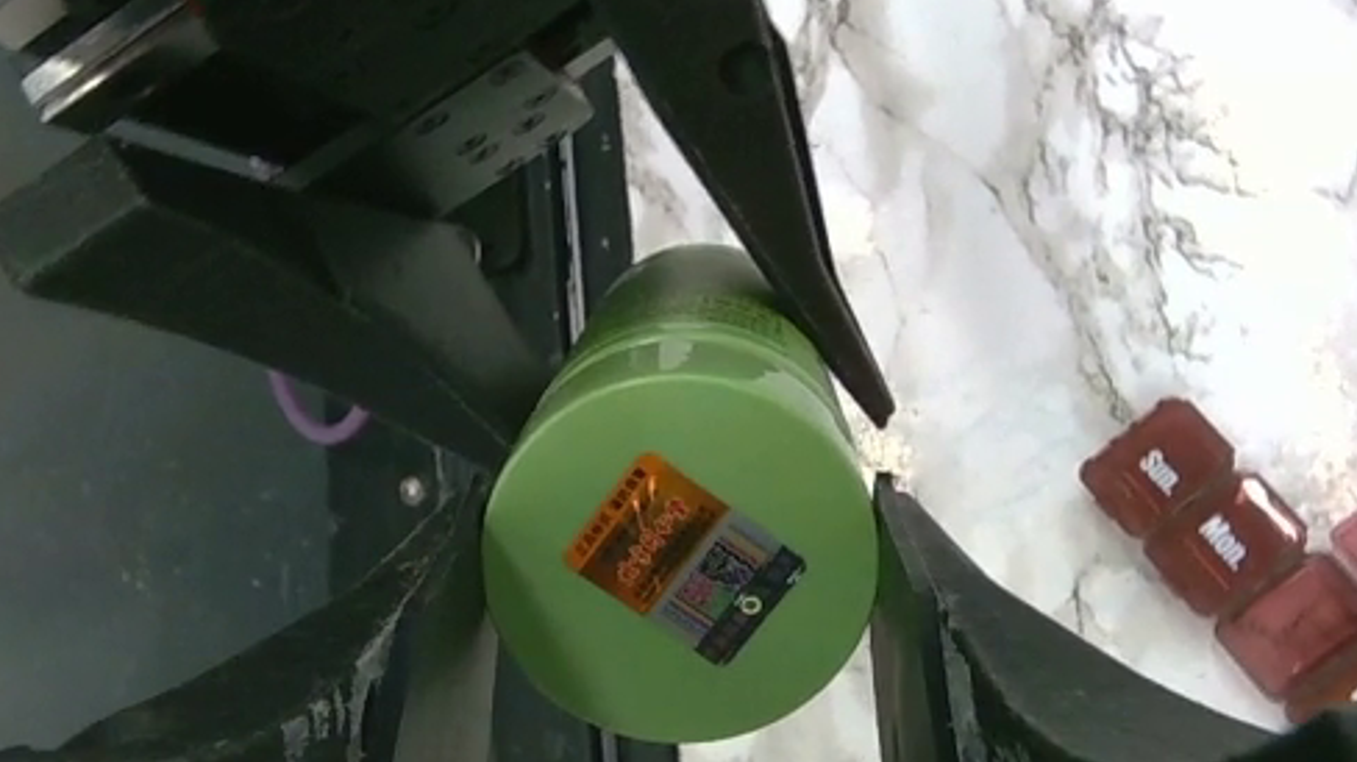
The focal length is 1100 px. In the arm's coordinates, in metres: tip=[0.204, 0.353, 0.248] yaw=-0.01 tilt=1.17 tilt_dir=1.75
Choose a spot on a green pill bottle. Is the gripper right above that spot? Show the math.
Green pill bottle: pixel (682, 527)
Going straight down, the gripper lands at: (1004, 599)
Error right in the picture: about 0.005 m (measured in the arm's xy plane; from this camera angle, the point appears left of the landing spot)
Error up in the picture: about -0.004 m
Picture right, in the arm's axes = (cos(yaw), sin(yaw)) = (cos(-0.01), sin(-0.01)) = (1.000, -0.010)
Picture up, in the arm's axes = (-sin(yaw), cos(yaw)) = (0.010, 1.000)
Move = error right * picture right + error up * picture up = 0.005 * (1.000, -0.010) + (-0.004) * (0.010, 1.000) = (0.005, -0.004) m
Target = tip + move = (0.204, 0.353) + (0.005, -0.004) = (0.209, 0.349) m
Distance to move = sqrt(0.005^2 + (-0.004)^2) = 0.006 m
Lined up (within 0.02 m)? 0.006 < 0.02, so yes
